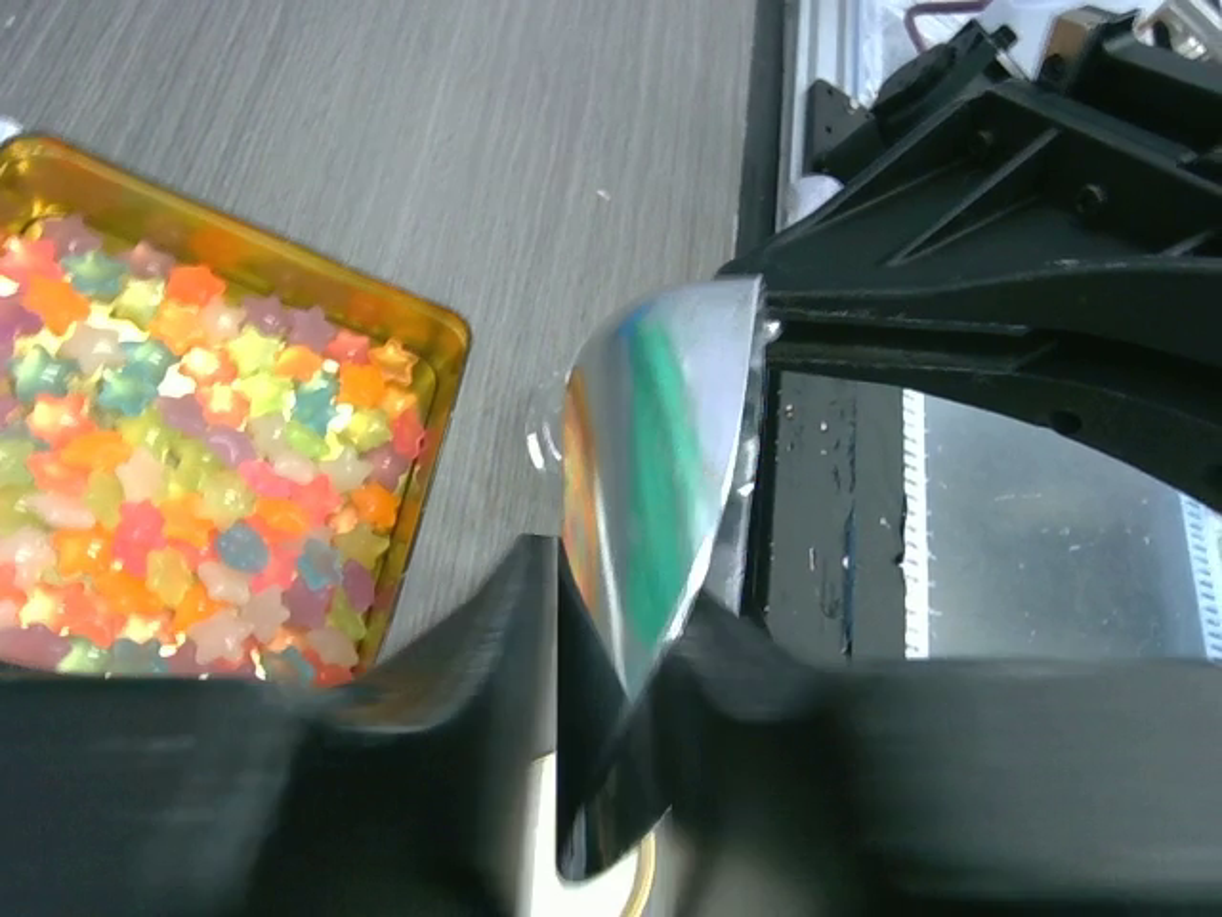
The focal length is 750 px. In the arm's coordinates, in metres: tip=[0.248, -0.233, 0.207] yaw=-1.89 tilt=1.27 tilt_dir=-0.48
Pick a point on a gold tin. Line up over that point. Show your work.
Gold tin: pixel (48, 176)
Going straight down, the gripper lands at: (595, 554)
Gap right in the image: about -0.147 m
Gap up in the image: about 0.157 m
Image right, in the arm's axes = (cos(yaw), sin(yaw)) = (cos(-1.89), sin(-1.89)) = (-0.314, -0.949)
Image up, in the arm's axes = (-sin(yaw), cos(yaw)) = (0.949, -0.314)
Move = gap right * image right + gap up * image up = -0.147 * (-0.314, -0.949) + 0.157 * (0.949, -0.314) = (0.195, 0.090) m
New position = tip + move = (0.248, -0.233) + (0.195, 0.090) = (0.443, -0.143) m
Length of the move = sqrt(0.195^2 + 0.090^2) = 0.215 m
Lined up before moving (within 0.02 m)? 0.215 >= 0.02, so no
